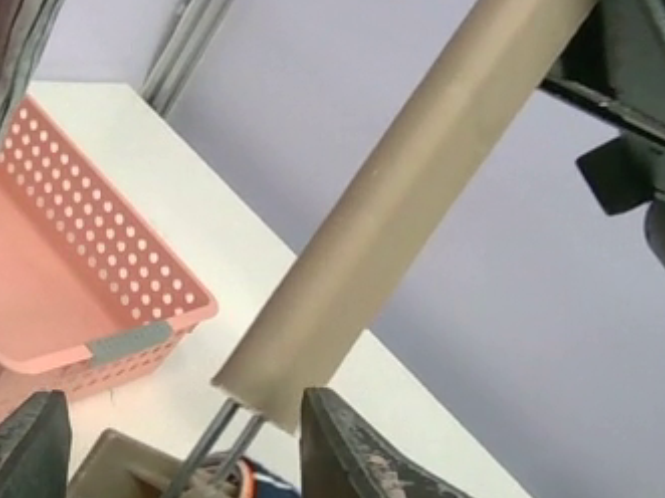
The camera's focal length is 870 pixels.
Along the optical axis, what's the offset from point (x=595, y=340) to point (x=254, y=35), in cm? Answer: 14.4 centimeters
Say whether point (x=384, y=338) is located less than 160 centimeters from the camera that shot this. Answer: yes
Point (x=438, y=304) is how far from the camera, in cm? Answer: 95.3 centimeters
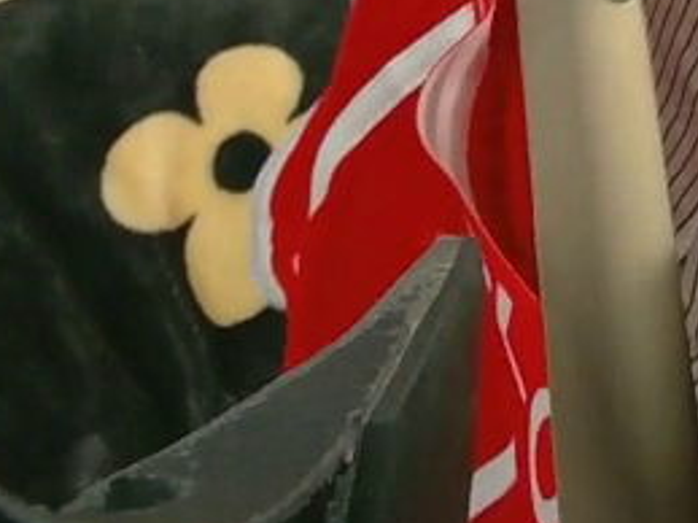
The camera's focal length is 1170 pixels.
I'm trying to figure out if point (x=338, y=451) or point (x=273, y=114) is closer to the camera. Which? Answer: point (x=338, y=451)
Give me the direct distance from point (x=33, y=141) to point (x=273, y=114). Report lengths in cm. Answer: 8.5 centimeters
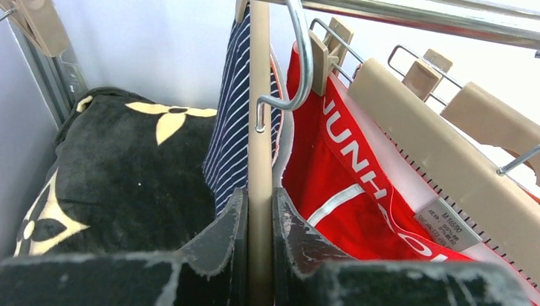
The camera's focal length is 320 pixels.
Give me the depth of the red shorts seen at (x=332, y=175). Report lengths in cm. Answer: 25.7 centimeters
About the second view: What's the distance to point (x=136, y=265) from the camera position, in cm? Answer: 44.0 centimeters
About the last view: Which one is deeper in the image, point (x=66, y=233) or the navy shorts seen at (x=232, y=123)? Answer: point (x=66, y=233)
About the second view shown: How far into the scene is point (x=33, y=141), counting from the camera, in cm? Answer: 45.2 centimeters
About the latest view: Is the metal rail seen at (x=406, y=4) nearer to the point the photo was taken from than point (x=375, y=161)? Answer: yes
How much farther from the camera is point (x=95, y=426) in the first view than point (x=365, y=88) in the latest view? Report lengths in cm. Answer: 38.6 centimeters
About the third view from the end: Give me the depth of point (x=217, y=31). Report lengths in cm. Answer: 104.8 centimeters
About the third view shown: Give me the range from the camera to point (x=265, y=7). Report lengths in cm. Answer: 13.4 centimeters
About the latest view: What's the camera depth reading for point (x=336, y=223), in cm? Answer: 29.0 centimeters
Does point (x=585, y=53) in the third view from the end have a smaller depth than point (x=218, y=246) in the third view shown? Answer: no
